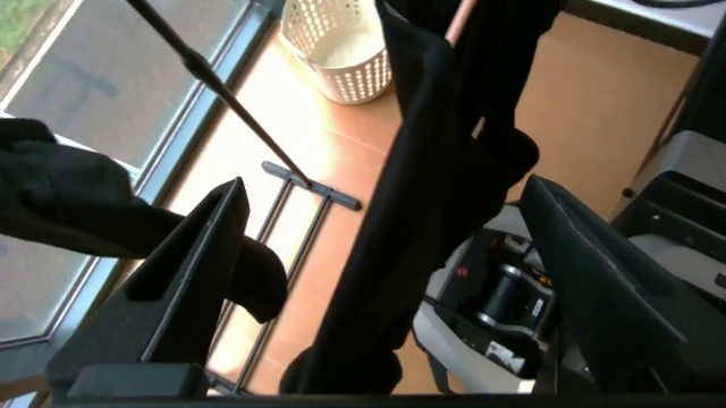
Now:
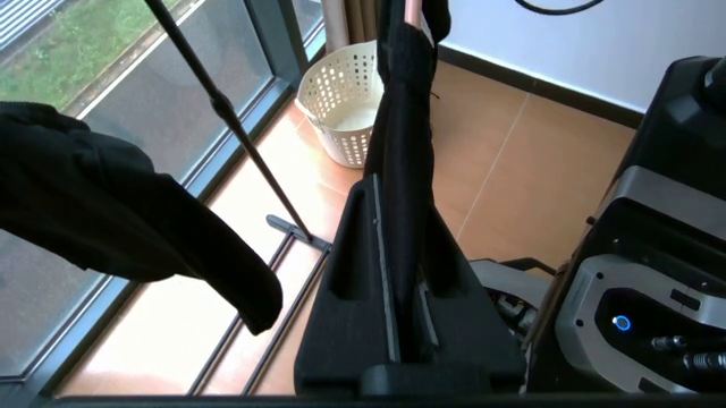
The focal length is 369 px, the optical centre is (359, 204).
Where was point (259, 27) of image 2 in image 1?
out of view
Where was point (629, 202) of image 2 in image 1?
[676, 176]
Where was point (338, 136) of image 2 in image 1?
[330, 74]
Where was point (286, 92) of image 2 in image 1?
[268, 19]
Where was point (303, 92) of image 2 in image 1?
[286, 22]
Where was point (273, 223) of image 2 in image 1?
[270, 170]
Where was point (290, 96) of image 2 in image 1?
[273, 23]
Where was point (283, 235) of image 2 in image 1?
[281, 181]
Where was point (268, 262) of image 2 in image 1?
[268, 210]
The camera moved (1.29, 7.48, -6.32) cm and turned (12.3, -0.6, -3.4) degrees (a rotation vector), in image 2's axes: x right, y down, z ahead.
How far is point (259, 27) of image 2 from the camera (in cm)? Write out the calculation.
Same point in image 1: out of view, so can't triangulate
Estimated depth ≈ 137.9 cm
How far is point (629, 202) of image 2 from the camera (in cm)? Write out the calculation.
Same point in image 1: (676, 176)
Lens distortion: small
Without the rotation = (676, 176) rotated by (-12.3, 0.6, 3.4) degrees = (686, 275)
Parallax in y = 275 - 202 = 73 px
Pixels from centre = 275 - 204 = 71 px
Depth = (focal length * move down - pixels from centre * move ahead) / parallax = (369 * 7.48 - 71 * (-6.32)) / 73 = (2760.12 - (-448.72)) / 73 = 3208.84 / 73 = 44.0 cm
